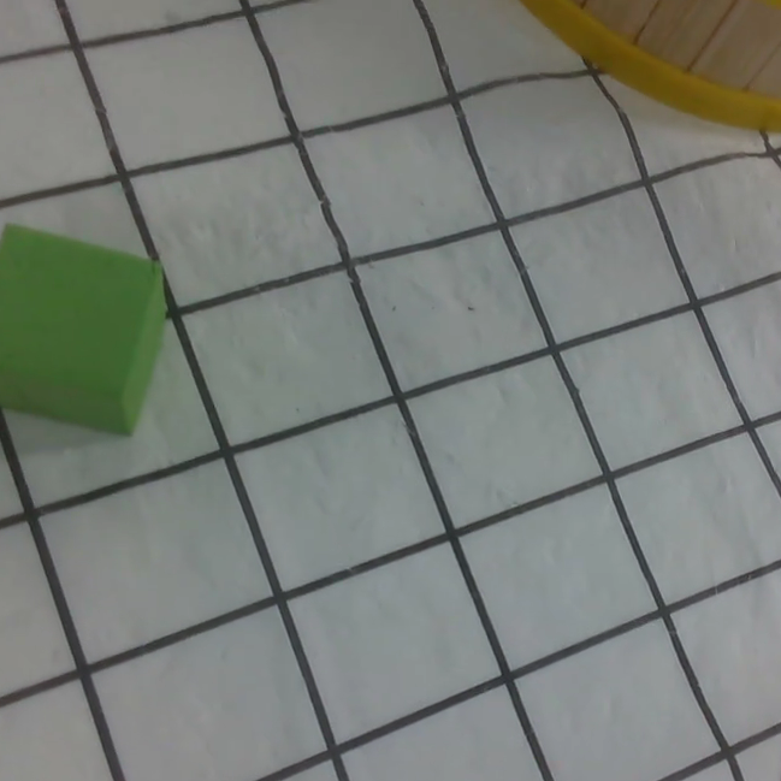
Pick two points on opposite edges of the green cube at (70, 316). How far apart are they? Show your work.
Actual span ≈ 4.3 cm
Edges: (45, 416), (90, 243)
Span in the image = sqrt((90 - 45)^2 + (416 - 243)^2) = 179 px
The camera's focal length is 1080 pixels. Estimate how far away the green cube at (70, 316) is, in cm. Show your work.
Distance = focal length * actual span / span in the image = 1080 * 4.3 / 179 = 25.9 cm
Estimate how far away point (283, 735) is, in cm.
26.6
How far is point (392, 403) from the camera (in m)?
0.293
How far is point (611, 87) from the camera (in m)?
0.337
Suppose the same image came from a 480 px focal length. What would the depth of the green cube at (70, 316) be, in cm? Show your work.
Distance = focal length * actual span / span in the image = 480 * 4.3 / 179 = 11.5 cm
